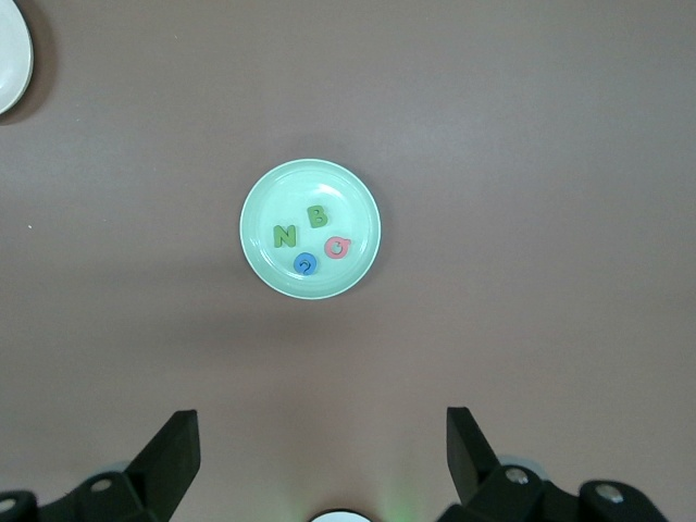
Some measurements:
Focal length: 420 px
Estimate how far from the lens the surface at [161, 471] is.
Around 118 millimetres.
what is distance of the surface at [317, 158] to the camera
Somewhere near 600 millimetres.
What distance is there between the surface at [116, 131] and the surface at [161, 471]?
About 609 millimetres, straight-line.
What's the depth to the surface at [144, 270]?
Roughly 631 millimetres from the viewpoint.
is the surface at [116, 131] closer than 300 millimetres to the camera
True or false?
False
